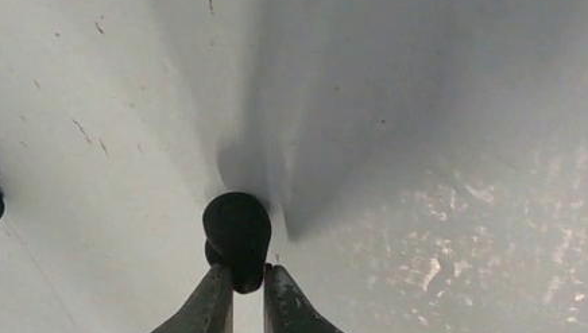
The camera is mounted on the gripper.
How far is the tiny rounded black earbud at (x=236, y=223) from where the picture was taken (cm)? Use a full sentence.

From the viewpoint of this photo, the tiny rounded black earbud at (x=236, y=223) is 14.0 cm away.

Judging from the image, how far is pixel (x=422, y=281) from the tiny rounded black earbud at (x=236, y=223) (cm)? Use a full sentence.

Between pixel (x=422, y=281) and the tiny rounded black earbud at (x=236, y=223), the distance is 4.6 cm.

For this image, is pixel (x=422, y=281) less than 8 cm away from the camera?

Nope

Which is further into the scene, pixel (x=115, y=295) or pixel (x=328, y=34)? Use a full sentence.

In terms of distance to the camera, between pixel (x=115, y=295) and pixel (x=328, y=34) the larger belongs to pixel (x=115, y=295).

